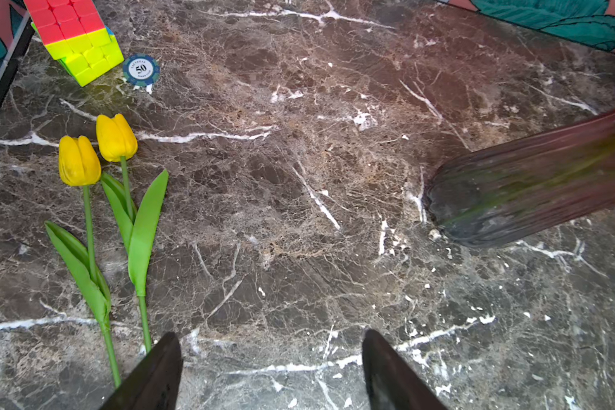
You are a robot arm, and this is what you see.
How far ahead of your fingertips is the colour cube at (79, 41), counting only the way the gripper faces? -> 0.235 meters.
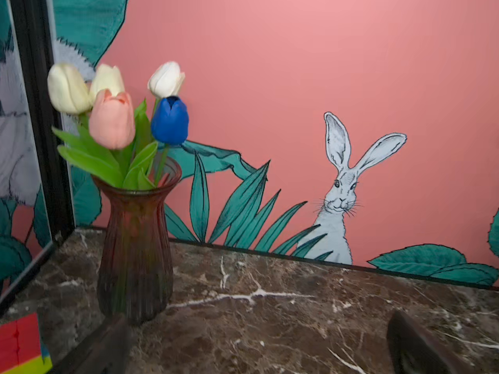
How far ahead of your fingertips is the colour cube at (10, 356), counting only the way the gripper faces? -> 0.097 meters.
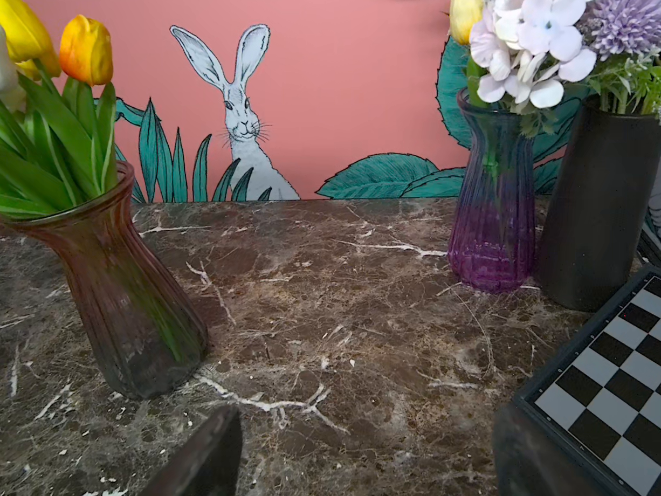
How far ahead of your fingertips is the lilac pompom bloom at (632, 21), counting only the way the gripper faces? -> 0.204 meters.
